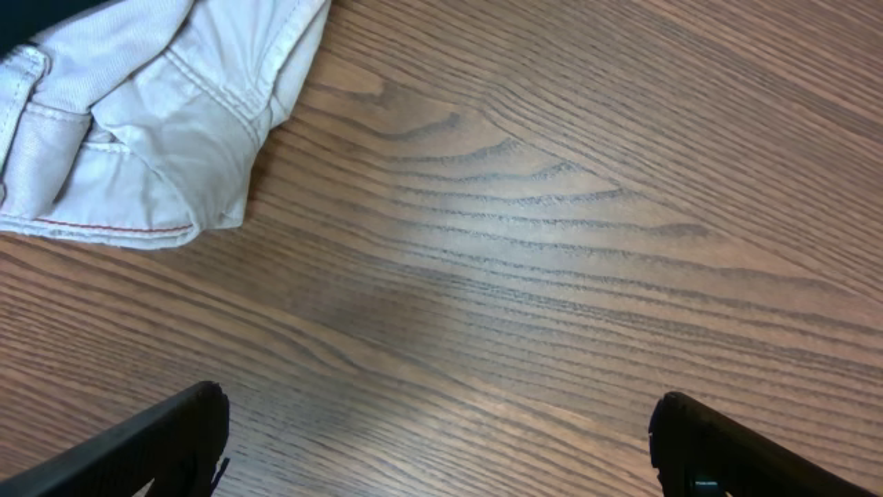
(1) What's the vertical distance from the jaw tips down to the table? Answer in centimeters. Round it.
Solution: The tips are 13 centimetres up.
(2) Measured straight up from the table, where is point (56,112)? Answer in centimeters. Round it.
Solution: Its height is 6 centimetres.
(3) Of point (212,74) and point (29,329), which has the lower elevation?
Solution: It's point (29,329).
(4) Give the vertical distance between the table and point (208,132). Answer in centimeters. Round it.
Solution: Its height is 5 centimetres.
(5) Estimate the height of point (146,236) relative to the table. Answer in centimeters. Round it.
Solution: Its height is 4 centimetres.
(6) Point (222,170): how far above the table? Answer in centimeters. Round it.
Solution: It's 5 centimetres up.
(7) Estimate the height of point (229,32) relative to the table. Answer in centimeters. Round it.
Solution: Its height is 4 centimetres.
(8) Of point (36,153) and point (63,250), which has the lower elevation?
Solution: Point (63,250) is lower.
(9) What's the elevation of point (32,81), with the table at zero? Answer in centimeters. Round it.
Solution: It's 6 centimetres up.
